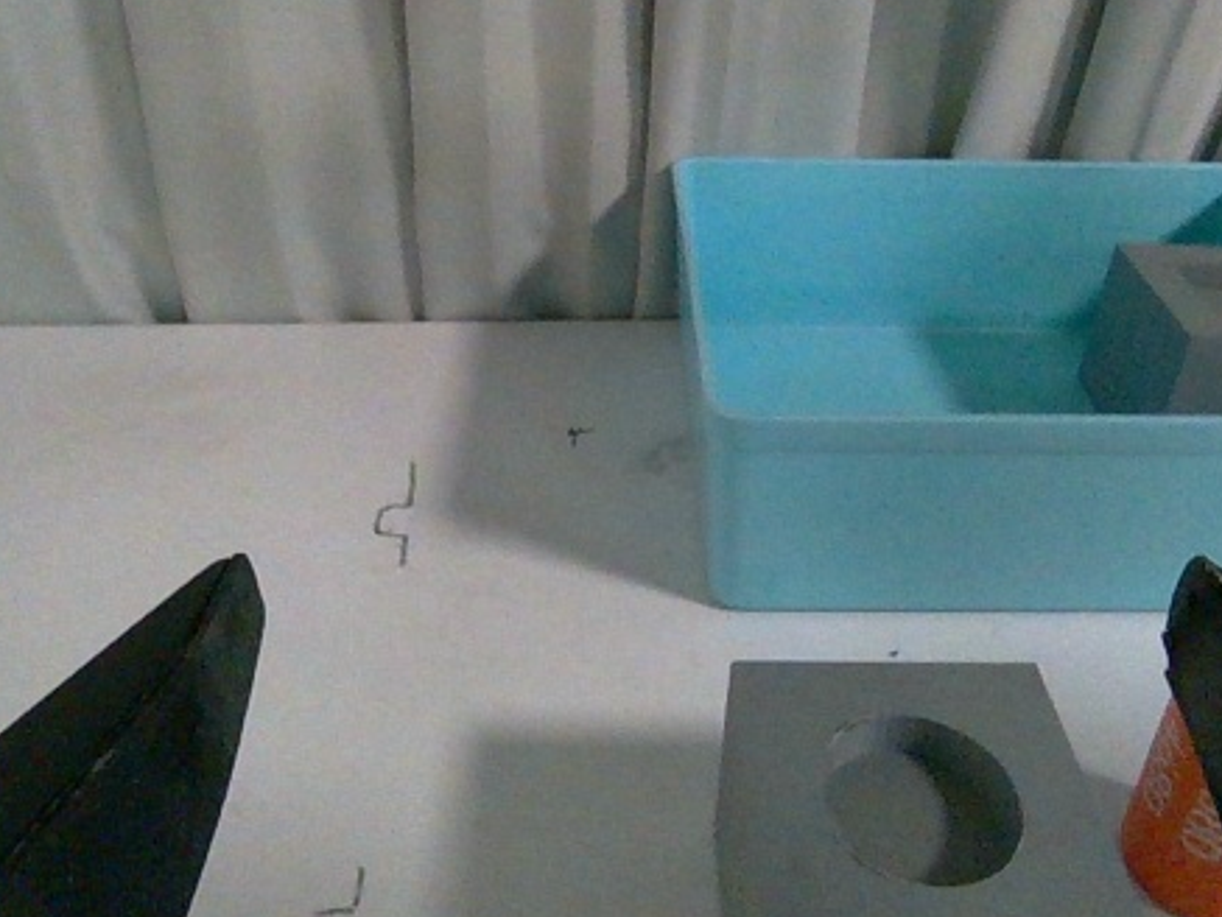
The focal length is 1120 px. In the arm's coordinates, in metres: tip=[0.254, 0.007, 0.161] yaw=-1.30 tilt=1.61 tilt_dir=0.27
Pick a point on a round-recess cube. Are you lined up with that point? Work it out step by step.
Round-recess cube: pixel (921, 823)
Spot straight below the gripper: below the picture
Offset right in the picture ≈ 0.085 m
Offset up in the picture ≈ 0.120 m
Picture right, in the arm's axes = (cos(yaw), sin(yaw)) = (cos(-1.30), sin(-1.30)) = (0.267, -0.964)
Picture up, in the arm's axes = (-sin(yaw), cos(yaw)) = (0.964, 0.267)
Move = offset right × picture right + offset up × picture up = 0.085 × (0.267, -0.964) + 0.120 × (0.964, 0.267) = (0.138, -0.050) m
Goal = tip + move = (0.254, 0.007) + (0.138, -0.050) = (0.392, -0.043) m
Distance to move = √(0.138² + (-0.050)²) = 0.147 m
Lined up (within 0.02 m)? 0.147 ≥ 0.02, so no
